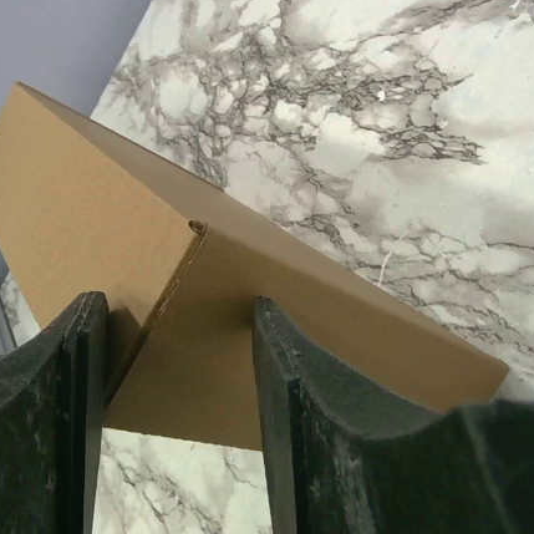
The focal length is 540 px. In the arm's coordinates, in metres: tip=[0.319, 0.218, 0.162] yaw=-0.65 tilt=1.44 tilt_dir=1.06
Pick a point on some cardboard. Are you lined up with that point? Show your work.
Cardboard: pixel (113, 225)
Spot straight below the gripper: (184, 307)
Gap right in the picture ≈ -0.012 m
Gap up in the picture ≈ 0.025 m
Picture right, in the arm's axes = (cos(yaw), sin(yaw)) = (cos(-0.65), sin(-0.65)) = (0.796, -0.605)
Picture up, in the arm's axes = (-sin(yaw), cos(yaw)) = (0.605, 0.796)
Move = gap right × picture right + gap up × picture up = -0.012 × (0.796, -0.605) + 0.025 × (0.605, 0.796) = (0.006, 0.027) m
New position = tip + move = (0.319, 0.218) + (0.006, 0.027) = (0.325, 0.245) m
Distance to move = √(0.006² + 0.027²) = 0.028 m
Lined up (within 0.02 m)? 0.028 ≥ 0.02, so no
